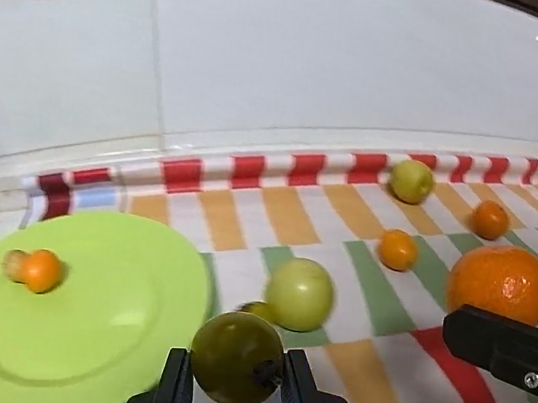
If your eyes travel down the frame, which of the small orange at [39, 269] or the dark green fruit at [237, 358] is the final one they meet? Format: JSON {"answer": "the dark green fruit"}
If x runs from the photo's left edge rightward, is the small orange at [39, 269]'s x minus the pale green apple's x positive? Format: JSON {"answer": "no"}
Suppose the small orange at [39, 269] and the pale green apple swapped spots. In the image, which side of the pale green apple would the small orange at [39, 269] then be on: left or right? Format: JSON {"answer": "right"}
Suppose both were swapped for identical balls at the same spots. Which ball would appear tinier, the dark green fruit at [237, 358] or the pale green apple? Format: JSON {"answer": "the pale green apple"}
